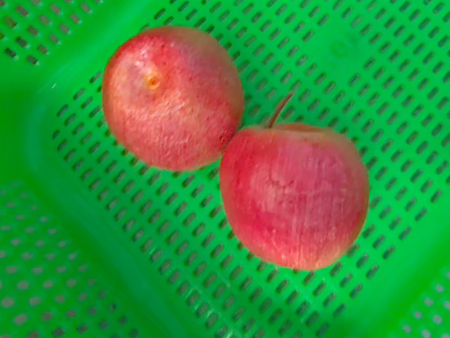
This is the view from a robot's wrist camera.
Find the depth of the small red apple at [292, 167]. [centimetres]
about 17.8 centimeters

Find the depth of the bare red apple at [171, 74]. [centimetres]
about 18.6 centimeters

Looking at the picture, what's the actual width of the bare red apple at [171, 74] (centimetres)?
about 5.8 centimeters

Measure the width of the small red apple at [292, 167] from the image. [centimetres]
about 6.2 centimeters

